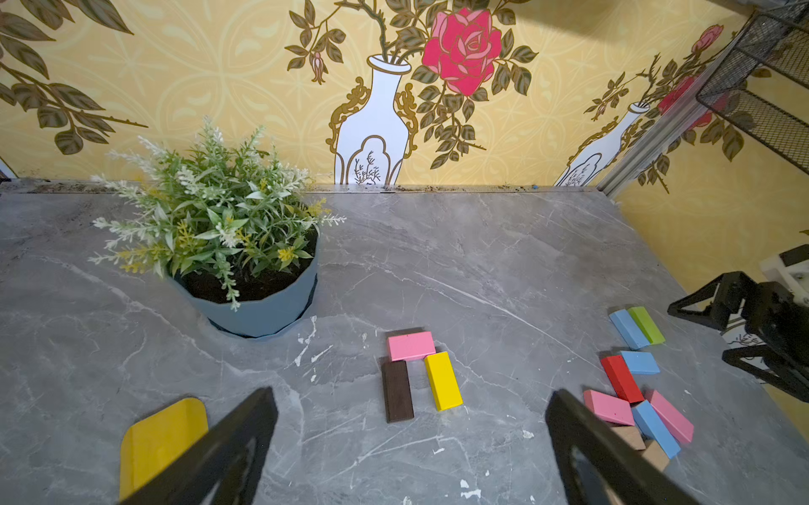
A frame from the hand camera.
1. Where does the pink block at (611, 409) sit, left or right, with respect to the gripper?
The answer is right.
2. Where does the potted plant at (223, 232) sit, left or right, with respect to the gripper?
The answer is left.
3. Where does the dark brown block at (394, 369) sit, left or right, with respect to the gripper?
The answer is left.
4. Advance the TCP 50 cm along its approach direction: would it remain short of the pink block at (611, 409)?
No.
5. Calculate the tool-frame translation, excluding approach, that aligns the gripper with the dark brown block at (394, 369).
It's 1.4 cm to the left and 19.5 cm down in the gripper's frame.
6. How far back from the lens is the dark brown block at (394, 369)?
34.4 cm, roughly.
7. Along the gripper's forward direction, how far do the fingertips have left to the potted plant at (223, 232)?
Approximately 10.9 cm.
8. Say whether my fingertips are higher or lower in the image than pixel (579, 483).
The fingertips are higher in the image.
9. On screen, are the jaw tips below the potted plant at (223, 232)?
Yes.
